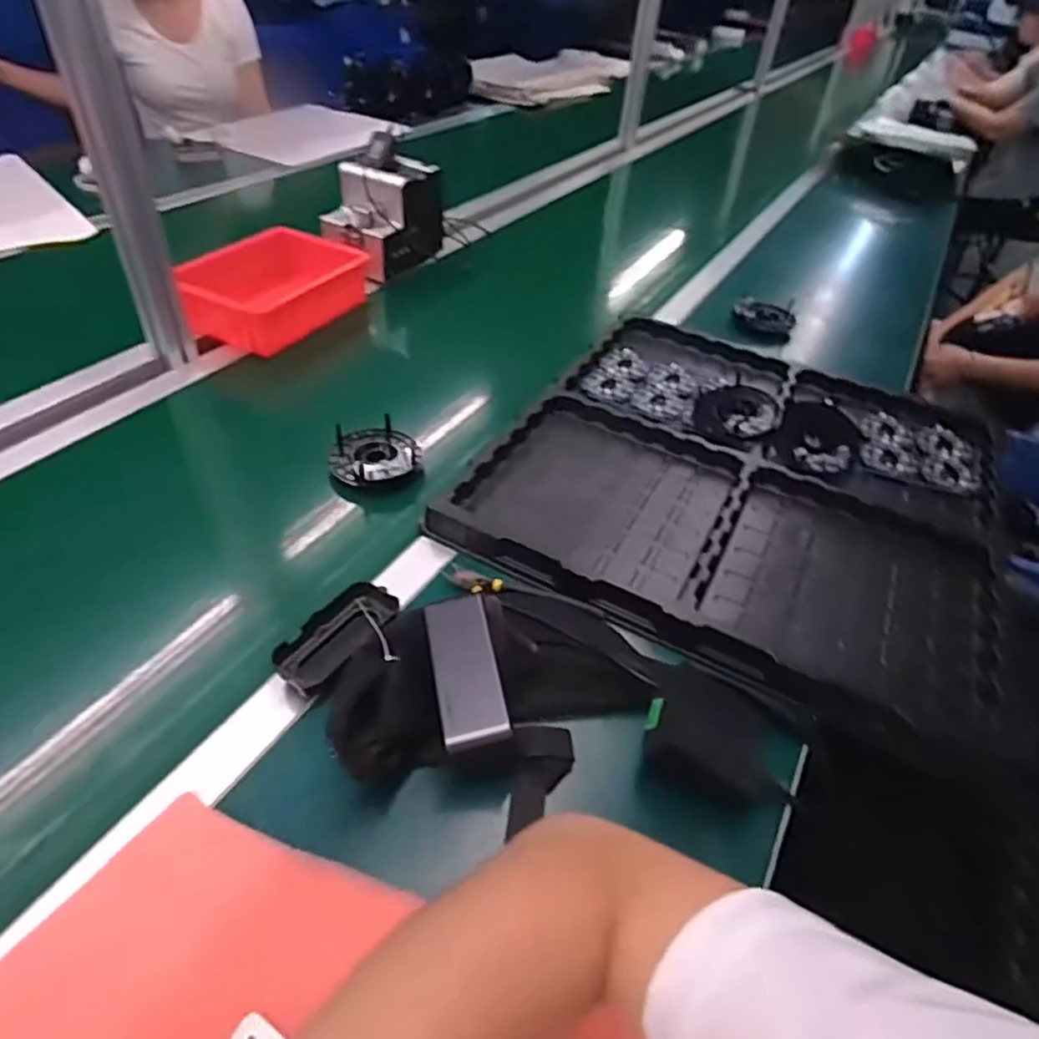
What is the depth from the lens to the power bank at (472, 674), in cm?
49.4
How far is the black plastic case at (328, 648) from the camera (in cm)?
56.4
